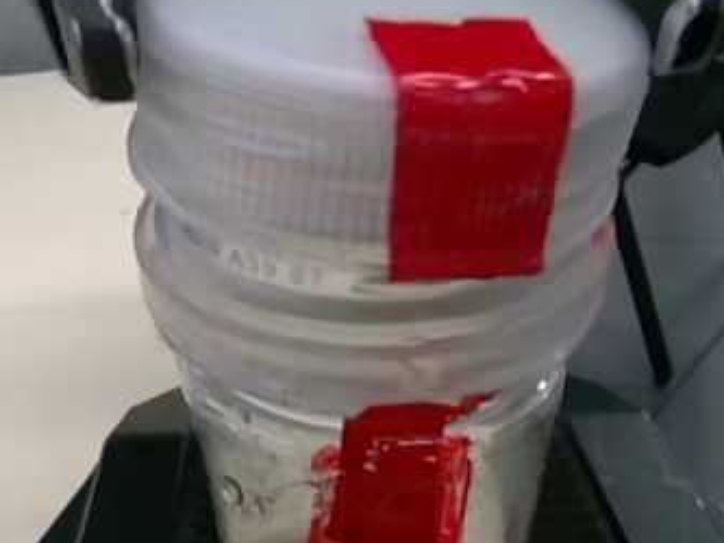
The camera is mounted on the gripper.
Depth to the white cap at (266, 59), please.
2.1 inches
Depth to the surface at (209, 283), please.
2.4 inches
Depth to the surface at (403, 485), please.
2.6 inches
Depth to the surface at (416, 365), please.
2.4 inches
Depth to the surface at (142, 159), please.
2.4 inches
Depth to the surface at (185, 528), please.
2.4 inches
